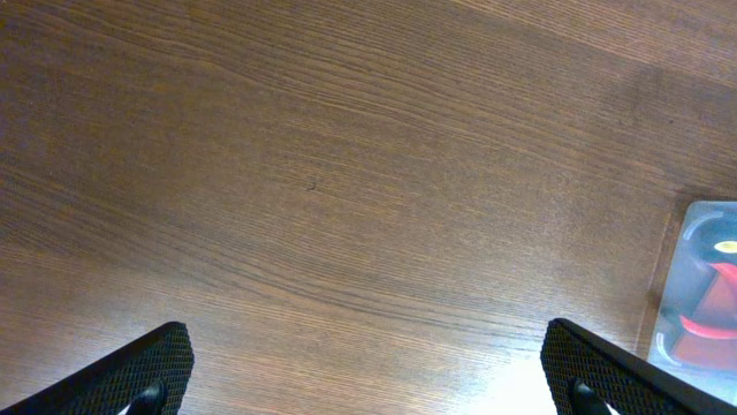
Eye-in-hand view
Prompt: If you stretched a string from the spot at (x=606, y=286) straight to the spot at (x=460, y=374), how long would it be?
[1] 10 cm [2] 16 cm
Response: 2

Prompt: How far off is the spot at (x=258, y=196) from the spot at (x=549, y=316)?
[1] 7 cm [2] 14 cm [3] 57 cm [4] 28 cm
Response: 4

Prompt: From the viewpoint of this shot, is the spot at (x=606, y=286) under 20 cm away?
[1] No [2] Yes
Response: 1

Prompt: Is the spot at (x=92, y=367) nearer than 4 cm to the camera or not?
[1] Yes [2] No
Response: 2

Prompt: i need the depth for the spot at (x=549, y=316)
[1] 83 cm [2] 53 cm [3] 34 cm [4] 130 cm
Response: 3

